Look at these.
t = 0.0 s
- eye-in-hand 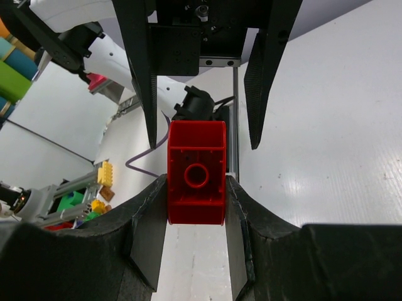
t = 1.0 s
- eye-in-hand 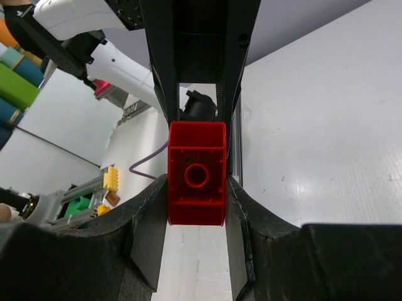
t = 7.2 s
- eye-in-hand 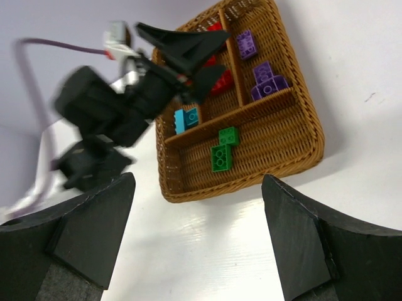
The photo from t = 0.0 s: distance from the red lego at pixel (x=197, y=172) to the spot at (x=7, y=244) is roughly 107 millimetres
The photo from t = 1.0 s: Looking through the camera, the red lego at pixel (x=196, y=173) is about 136 millimetres away.
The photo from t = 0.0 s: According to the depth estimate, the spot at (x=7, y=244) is 32 millimetres from the camera.
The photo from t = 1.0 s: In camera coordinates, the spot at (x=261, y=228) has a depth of 70 millimetres.
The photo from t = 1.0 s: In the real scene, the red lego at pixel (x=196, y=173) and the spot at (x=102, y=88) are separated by 1429 millimetres, point to point.
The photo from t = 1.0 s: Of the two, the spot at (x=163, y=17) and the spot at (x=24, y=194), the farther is the spot at (x=24, y=194).
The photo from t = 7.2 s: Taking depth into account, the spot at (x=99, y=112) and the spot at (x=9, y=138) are 826 millimetres apart.
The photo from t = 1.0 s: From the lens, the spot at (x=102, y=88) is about 1391 millimetres away.
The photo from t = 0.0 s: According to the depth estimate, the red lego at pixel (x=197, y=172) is 137 millimetres from the camera.
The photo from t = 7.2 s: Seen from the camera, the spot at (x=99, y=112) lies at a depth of 292 millimetres.
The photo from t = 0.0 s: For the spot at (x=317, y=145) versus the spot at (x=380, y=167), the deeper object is the spot at (x=317, y=145).
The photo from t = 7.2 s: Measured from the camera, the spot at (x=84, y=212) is 91 millimetres away.
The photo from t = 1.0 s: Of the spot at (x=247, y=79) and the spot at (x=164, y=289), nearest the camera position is the spot at (x=164, y=289).
